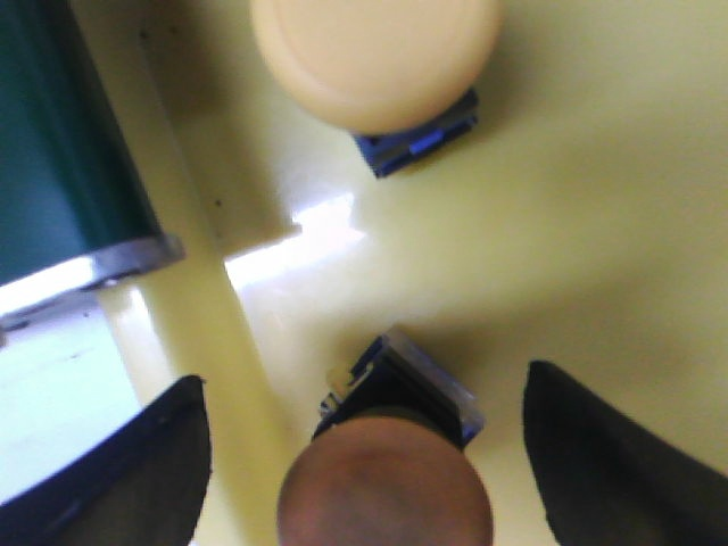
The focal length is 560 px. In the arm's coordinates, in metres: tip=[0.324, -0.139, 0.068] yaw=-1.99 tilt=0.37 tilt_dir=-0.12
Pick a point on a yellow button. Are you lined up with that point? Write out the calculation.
Yellow button: at (375, 67)
Going straight down, the gripper lands at: (374, 413)
Offset right in the picture ≈ 0.004 m
Offset up in the picture ≈ 0.063 m
Picture right, in the arm's axes = (cos(yaw), sin(yaw)) = (cos(-1.99), sin(-1.99)) = (-0.407, -0.913)
Picture up, in the arm's axes = (-sin(yaw), cos(yaw)) = (0.913, -0.407)
Move = offset right × picture right + offset up × picture up = 0.004 × (-0.407, -0.913) + 0.063 × (0.913, -0.407) = (0.056, -0.029) m
New position = tip + move = (0.324, -0.139) + (0.056, -0.029) = (0.380, -0.168) m
Length of the move = √(0.056² + (-0.029)²) = 0.063 m
Lined up (within 0.02 m)? 0.063 ≥ 0.02, so no
